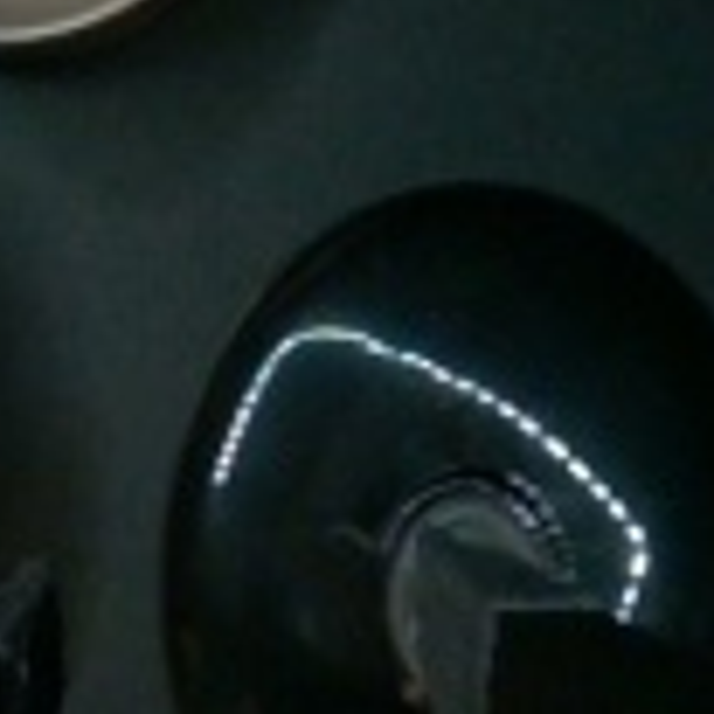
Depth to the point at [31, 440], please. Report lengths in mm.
214 mm
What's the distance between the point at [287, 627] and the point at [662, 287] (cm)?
8.0 cm
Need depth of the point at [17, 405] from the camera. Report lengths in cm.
21.5 cm
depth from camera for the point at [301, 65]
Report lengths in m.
0.217 m
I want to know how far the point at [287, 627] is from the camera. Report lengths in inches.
7.8 in
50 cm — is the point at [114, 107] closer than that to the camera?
Yep
